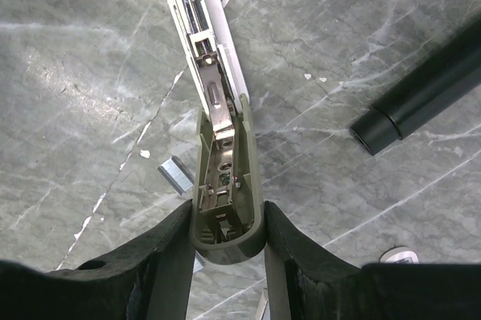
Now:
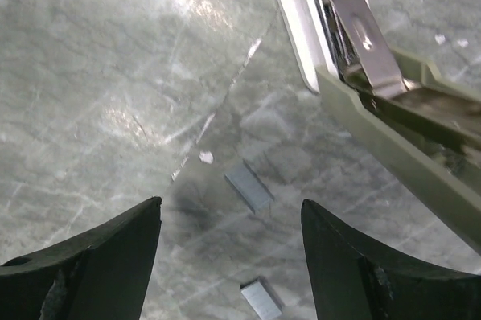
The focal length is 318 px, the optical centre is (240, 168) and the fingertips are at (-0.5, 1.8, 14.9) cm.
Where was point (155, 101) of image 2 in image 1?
[105, 113]
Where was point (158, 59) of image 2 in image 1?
[107, 82]
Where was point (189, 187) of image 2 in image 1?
[133, 175]
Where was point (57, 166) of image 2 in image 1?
[29, 158]
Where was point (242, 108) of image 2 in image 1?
[170, 119]
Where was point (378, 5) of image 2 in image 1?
[264, 51]
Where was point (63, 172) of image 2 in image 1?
[34, 163]
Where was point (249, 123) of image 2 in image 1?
[176, 130]
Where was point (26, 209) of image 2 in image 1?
[3, 191]
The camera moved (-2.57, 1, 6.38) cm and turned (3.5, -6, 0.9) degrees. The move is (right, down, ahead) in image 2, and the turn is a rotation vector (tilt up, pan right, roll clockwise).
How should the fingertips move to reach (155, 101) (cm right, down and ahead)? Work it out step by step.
Match in image 1: (105, 113)
Lens distortion: small
Corrected for the turn = (105, 113) rotated by (-3.5, 6, -0.9) degrees = (143, 136)
Parallax in y = 136 - 101 = 35 px
Pixels from centre = 136 - 168 = -32 px
Depth = (focal length * move down - pixels from centre * move ahead) / parallax = (318 * 1 - (-32) * 6.38) / 35 = (318 - (-204.16)) / 35 = 522.16 / 35 = 14.9 cm
Right of the camera = (x - centre x) * depth / focal length = (155 - 240) * 14.9 / 318 = -4.0 cm
Down from the camera = (y - centre y) * depth / focal length = (101 - 168) * 14.9 / 318 = -3.1 cm
From the fingertips = (right, down, depth) - fingertips = (-4.0, -3.1, 14.9) - (-0.5, 1.8, 14.9) = (-3.5, -4.9, 0.0) cm
Between the fingers? no
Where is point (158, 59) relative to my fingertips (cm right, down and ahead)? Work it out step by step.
Match in image 1: (107, 82)
Lens distortion: small
Corrected for the turn = (107, 82) rotated by (-3.5, 6, -0.9) degrees = (145, 107)
Parallax in y = 107 - 59 = 48 px
Pixels from centre = 107 - 168 = -61 px
Depth = (focal length * move down - pixels from centre * move ahead) / parallax = (318 * 1 - (-61) * 6.38) / 48 = (318 - (-389.18)) / 48 = 707.18 / 48 = 14.7 cm
Right of the camera = (x - centre x) * depth / focal length = (158 - 240) * 14.7 / 318 = -3.8 cm
Down from the camera = (y - centre y) * depth / focal length = (59 - 168) * 14.7 / 318 = -5.0 cm
From the fingertips = (right, down, depth) - fingertips = (-3.8, -5.0, 14.7) - (-0.5, 1.8, 14.9) = (-3.3, -6.8, -0.2) cm
Between the fingers? no
